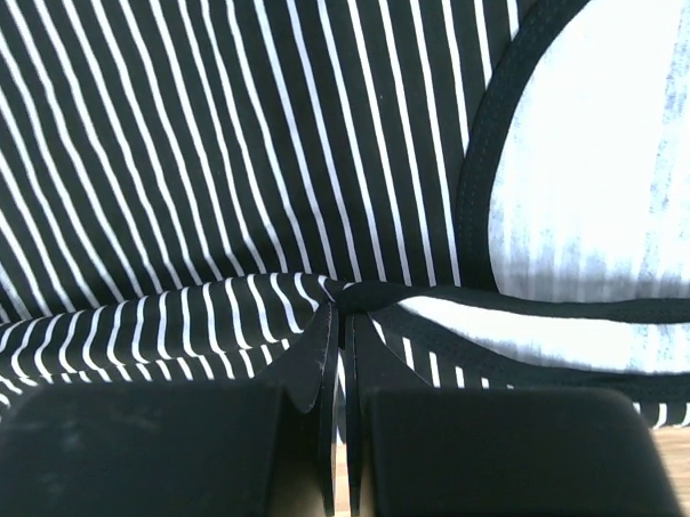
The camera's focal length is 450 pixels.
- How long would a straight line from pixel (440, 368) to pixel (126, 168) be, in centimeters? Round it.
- Around 15 centimeters
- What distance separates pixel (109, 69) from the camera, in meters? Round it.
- Around 0.15 meters
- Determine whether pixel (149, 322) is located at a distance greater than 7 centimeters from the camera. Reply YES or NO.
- YES
